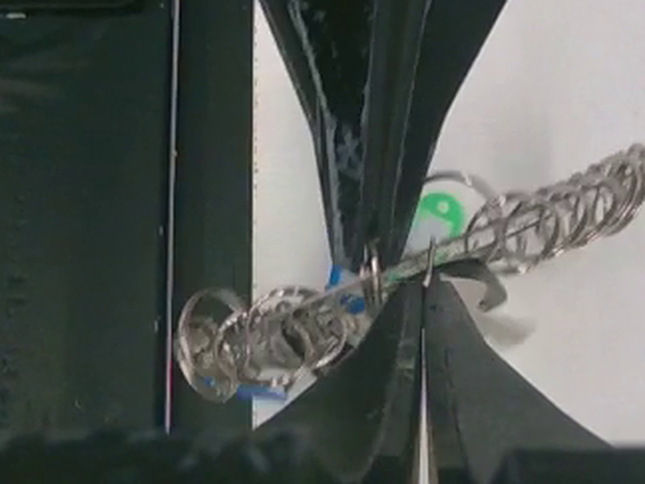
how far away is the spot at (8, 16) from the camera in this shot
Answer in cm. 36.0 cm
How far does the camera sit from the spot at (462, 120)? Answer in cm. 34.6 cm
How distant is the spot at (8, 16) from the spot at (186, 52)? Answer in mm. 77 mm
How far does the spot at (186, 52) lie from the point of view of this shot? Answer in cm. 36.2 cm
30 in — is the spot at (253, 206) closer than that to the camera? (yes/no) yes
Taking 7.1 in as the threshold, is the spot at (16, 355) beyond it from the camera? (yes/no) yes
